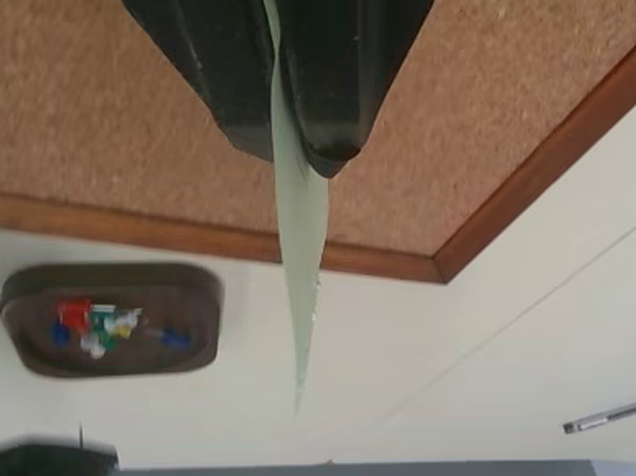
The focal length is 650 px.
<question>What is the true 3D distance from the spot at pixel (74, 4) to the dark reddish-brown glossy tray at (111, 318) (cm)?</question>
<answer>15.7 centimeters</answer>
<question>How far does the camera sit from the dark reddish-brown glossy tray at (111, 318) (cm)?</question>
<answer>28.0 centimeters</answer>
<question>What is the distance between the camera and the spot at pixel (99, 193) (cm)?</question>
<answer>21.6 centimeters</answer>
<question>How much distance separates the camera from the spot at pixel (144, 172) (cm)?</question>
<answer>20.9 centimeters</answer>
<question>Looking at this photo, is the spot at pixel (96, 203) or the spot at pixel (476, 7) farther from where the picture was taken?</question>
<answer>The spot at pixel (96, 203)</answer>
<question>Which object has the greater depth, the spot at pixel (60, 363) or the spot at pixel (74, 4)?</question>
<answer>The spot at pixel (60, 363)</answer>
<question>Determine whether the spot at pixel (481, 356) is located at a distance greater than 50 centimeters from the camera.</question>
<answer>No</answer>
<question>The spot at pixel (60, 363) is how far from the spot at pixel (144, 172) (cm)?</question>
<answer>14.0 centimeters</answer>
